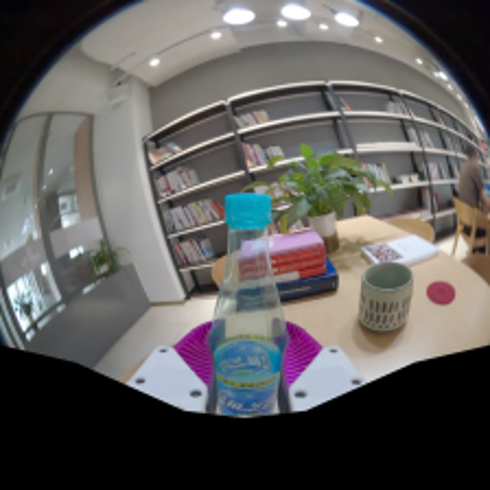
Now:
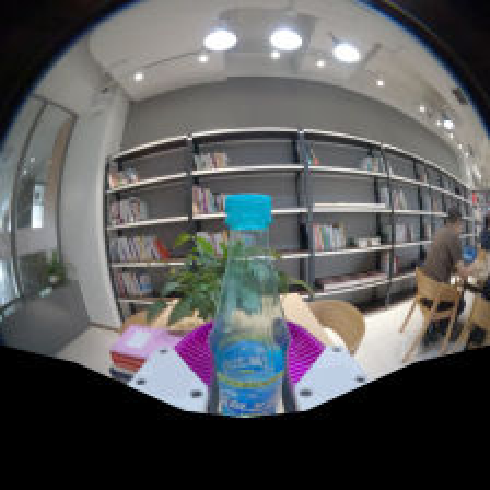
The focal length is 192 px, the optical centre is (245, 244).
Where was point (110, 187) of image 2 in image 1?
[153, 163]
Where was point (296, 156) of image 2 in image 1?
[329, 106]
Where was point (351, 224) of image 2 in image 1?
[391, 162]
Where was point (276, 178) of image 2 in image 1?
[316, 126]
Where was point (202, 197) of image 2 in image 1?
[252, 152]
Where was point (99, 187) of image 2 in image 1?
[141, 166]
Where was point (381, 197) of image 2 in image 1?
[411, 138]
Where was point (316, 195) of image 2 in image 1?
[356, 138]
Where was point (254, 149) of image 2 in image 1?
[289, 104]
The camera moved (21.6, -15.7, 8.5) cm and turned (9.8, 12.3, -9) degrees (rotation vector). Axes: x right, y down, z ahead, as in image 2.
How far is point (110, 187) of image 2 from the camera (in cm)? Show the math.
Match in image 1: (153, 163)
Lens distortion: too large to triangulate
Estimated depth ≈ 169.4 cm
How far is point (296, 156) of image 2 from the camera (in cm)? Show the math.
Match in image 1: (329, 106)
Lens distortion: too large to triangulate
Estimated depth ≈ 185.3 cm
